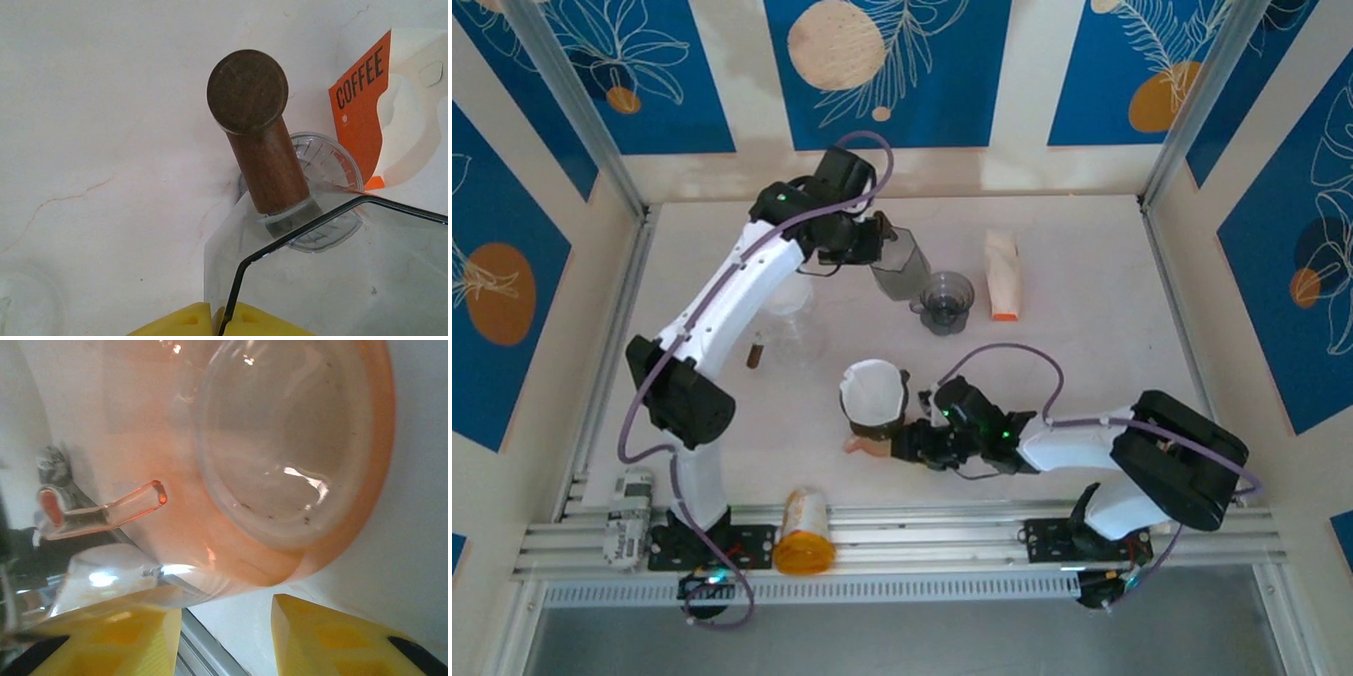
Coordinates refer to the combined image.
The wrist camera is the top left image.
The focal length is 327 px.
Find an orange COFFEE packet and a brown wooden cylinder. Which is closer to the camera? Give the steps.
Orange COFFEE packet: pixel (387, 100), depth ≈ 29.2 cm
Brown wooden cylinder: pixel (256, 131), depth ≈ 8.1 cm
Compare the depths: 8.1 < 29.2
Closer to the camera: brown wooden cylinder
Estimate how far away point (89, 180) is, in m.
0.321
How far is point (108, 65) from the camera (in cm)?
33.4
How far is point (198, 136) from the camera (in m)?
0.351
